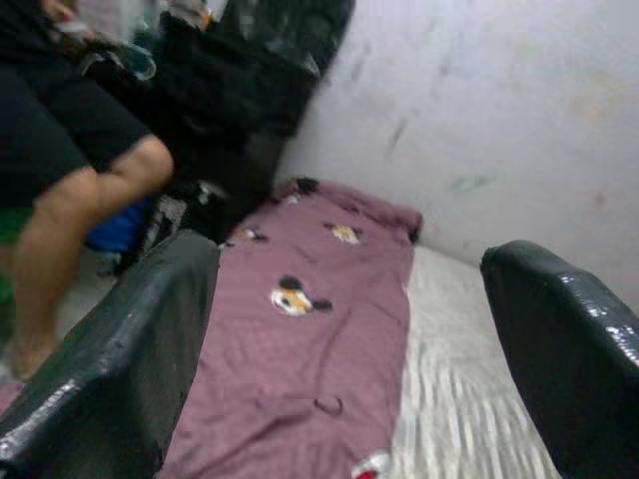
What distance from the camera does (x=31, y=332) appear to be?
0.86 m

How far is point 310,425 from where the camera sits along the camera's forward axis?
515 mm

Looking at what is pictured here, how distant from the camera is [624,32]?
108.3 cm

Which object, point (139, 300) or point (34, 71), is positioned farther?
point (34, 71)

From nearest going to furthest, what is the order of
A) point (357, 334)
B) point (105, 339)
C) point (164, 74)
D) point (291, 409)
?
point (105, 339) → point (291, 409) → point (357, 334) → point (164, 74)

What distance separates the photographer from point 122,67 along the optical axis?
116.9 cm

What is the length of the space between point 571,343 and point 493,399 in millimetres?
772

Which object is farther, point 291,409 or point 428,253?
point 428,253

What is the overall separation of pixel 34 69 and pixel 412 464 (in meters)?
1.04

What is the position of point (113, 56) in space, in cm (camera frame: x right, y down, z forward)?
(-60.7, -52.9, 117.4)

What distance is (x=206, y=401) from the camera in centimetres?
50.9

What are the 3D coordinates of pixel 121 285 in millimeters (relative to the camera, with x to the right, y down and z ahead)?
(-34, 8, 68)

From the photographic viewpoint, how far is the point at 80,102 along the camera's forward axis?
892mm

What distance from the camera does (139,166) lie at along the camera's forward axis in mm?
931

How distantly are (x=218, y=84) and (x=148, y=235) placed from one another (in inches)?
19.14

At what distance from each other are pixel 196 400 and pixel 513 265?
0.50 metres

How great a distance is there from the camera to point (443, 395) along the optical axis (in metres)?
0.70

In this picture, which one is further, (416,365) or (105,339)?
(416,365)

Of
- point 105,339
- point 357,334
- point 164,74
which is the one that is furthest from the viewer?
point 164,74

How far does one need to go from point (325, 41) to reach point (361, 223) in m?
0.59

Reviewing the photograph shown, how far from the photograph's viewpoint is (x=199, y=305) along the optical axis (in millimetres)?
87

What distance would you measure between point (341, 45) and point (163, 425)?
54.58 inches

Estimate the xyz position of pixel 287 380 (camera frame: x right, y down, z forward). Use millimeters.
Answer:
(-49, 210, 590)
